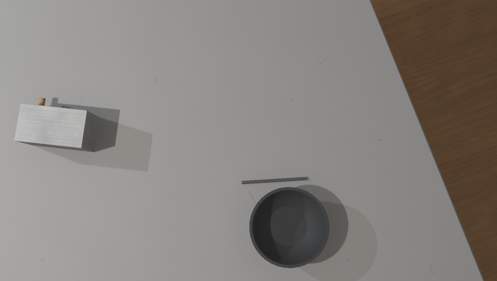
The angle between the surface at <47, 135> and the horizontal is 0 deg.
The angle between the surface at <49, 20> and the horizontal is 0 deg.
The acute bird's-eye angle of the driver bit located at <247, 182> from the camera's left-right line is 4 deg.
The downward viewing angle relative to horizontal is 83 deg.
